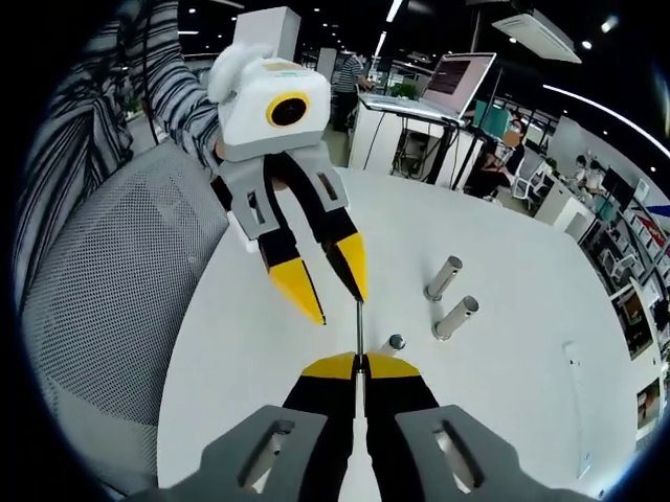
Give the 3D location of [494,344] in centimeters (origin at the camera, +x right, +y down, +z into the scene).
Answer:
(19.2, 11.6, 22.8)

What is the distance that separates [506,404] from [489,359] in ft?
0.222

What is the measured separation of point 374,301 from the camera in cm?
25.2

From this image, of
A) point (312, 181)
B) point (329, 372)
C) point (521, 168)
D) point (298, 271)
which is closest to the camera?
point (329, 372)

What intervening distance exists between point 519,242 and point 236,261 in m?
0.585

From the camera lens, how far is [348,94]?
2.902m

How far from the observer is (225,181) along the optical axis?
13.0 cm

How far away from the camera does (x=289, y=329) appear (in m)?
0.210

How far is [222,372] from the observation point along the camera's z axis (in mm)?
163

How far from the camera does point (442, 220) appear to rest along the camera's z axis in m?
0.403

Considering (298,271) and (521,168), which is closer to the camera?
(298,271)

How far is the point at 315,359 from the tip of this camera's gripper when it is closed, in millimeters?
86

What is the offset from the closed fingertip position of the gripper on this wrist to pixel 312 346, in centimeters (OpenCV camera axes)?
(-3.9, 2.7, 7.7)

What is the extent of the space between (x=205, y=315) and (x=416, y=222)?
352mm

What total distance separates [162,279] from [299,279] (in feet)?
0.656

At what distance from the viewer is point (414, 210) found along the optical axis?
405mm

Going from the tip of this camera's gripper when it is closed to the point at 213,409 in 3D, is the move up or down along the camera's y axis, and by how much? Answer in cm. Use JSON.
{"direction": "down", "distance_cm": 7.7}

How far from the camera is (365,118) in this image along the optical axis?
1.700 metres

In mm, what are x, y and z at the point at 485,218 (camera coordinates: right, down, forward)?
(328, -93, 455)

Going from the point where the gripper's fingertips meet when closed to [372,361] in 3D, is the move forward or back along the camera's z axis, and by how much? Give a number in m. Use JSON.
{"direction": "back", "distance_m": 0.024}

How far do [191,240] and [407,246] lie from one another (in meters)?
0.313

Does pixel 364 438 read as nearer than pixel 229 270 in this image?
Yes

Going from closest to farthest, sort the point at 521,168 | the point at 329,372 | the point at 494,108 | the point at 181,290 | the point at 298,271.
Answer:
the point at 329,372, the point at 298,271, the point at 181,290, the point at 494,108, the point at 521,168

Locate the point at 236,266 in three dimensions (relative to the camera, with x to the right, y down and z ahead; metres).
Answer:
(-0.140, 0.012, 0.252)

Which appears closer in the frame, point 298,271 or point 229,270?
point 298,271

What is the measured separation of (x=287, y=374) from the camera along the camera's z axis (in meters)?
0.178

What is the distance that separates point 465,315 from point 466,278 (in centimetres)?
13.3
